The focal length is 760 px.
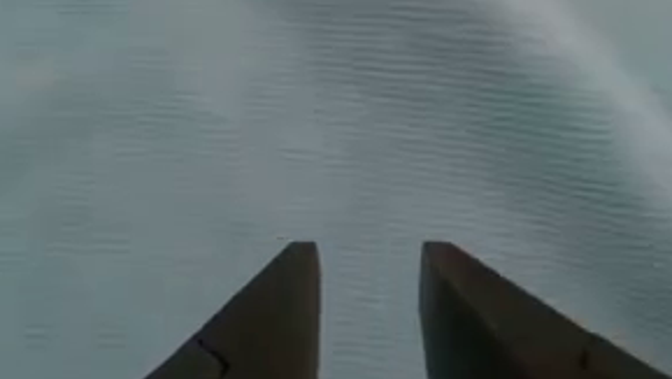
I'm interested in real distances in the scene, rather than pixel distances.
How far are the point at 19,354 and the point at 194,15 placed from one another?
8.4 cm

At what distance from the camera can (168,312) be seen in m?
0.160

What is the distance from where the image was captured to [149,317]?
0.159 meters

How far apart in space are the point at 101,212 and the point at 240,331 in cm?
9.7

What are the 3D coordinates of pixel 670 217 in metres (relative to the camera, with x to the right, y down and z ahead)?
(0.073, 0.006, 0.169)

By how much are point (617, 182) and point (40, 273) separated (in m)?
0.128

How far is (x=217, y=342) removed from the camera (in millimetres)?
74

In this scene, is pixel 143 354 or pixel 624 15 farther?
pixel 624 15

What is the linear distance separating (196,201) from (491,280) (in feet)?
0.289

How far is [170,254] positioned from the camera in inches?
6.39

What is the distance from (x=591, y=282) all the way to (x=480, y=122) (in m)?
0.042

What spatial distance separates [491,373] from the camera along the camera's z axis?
0.263 feet

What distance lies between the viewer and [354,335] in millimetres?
160

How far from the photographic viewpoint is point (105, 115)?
0.169 m

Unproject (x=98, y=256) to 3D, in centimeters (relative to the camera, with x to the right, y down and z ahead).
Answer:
(-5.1, 1.4, 16.2)

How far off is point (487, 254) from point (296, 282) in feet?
0.274

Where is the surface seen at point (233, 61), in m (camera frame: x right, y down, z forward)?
(-0.024, -0.030, 0.173)

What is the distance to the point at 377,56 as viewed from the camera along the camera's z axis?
6.86 inches

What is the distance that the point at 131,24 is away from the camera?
0.570 feet
